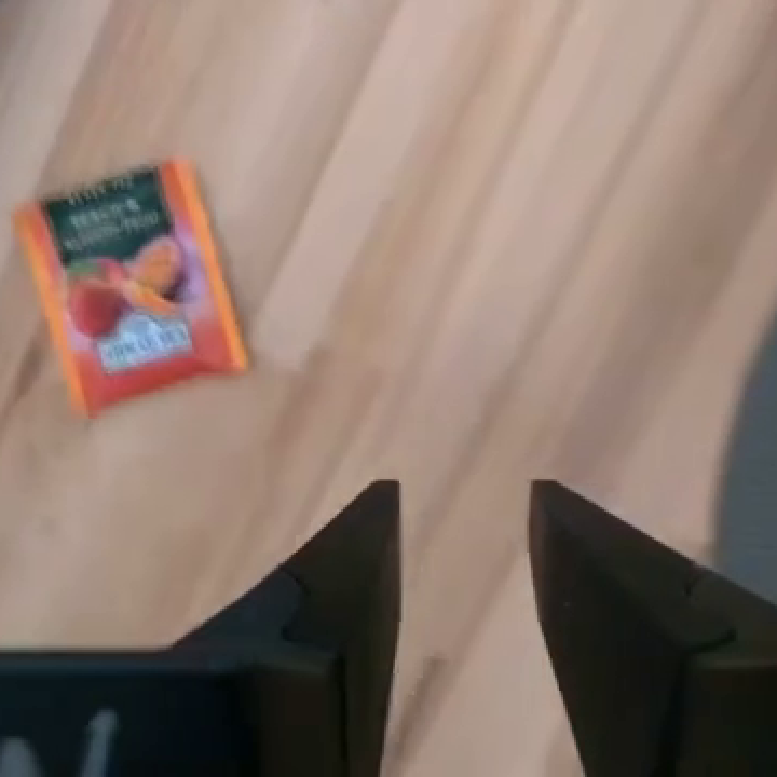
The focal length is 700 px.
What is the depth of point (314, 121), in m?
0.242
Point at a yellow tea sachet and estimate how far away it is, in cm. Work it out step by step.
Location: (113, 236)
Edge pixels: (99, 183), (162, 385)
Size in the image = sqrt((162 - 99)^2 + (385 - 183)^2) = 212 px
Actual size ≈ 7.3 cm
Distance = focal length * actual size / size in the image = 700 * 7.3 / 212 = 24.1 cm
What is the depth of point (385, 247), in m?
0.243
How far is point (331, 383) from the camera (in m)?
0.246
